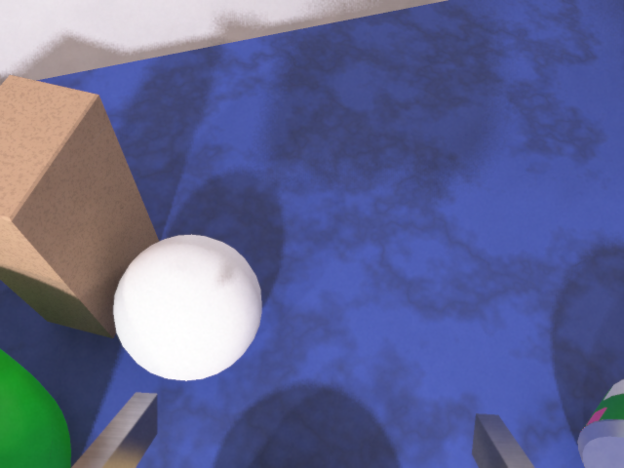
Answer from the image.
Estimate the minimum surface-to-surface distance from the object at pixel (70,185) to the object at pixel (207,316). 8 mm
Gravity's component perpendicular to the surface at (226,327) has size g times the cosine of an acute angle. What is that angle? 52 deg
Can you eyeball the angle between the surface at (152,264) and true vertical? 66 deg
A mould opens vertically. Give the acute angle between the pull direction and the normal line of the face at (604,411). 87 deg
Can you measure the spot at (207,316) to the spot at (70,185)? 72 mm
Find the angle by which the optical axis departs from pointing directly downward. 32 deg
